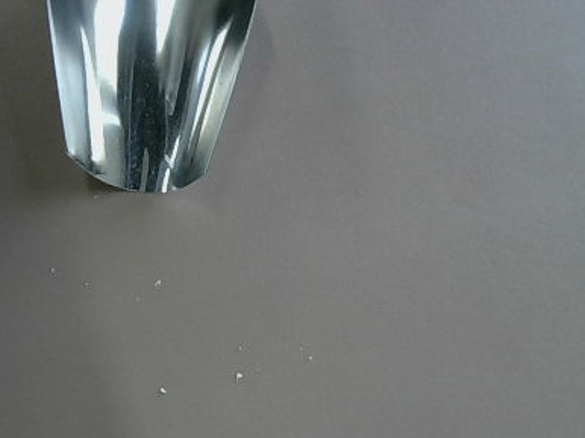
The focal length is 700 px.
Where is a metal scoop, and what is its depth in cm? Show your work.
Position in the image: (152, 23)
Endpoints: (50, 36), (247, 36)
Size in pixels = 247 - 50 = 197 px
Actual size ~ 9.1 cm
Depth = focal length * actual size / size in pixels = 700 * 9.1 / 197 = 32.3 cm
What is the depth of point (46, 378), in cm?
35.6
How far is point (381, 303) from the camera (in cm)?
36.2
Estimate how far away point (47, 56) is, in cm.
35.5
